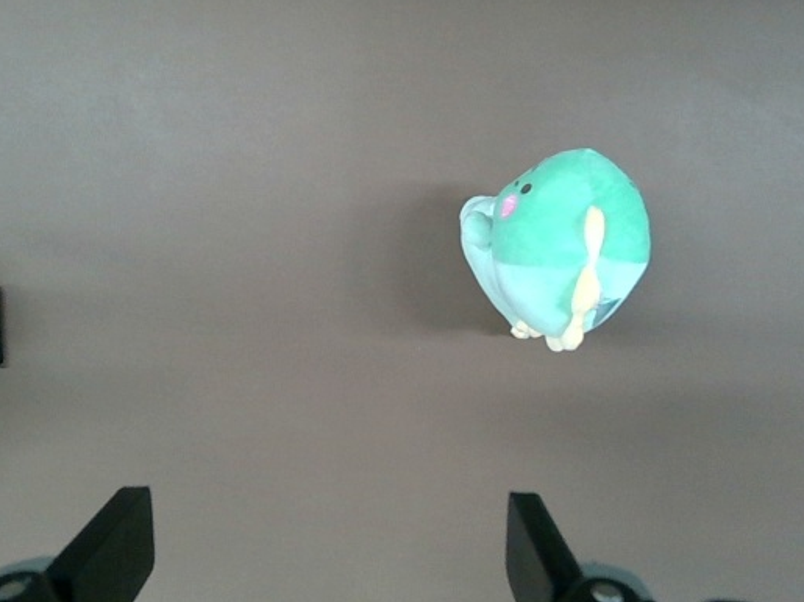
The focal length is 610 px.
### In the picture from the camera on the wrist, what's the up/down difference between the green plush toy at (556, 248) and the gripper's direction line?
5.8 cm up

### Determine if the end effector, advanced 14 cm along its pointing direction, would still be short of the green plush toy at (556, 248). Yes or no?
Yes

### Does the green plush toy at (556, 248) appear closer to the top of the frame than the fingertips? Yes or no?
Yes

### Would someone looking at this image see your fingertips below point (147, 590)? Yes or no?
No

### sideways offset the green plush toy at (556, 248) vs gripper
12.6 cm right

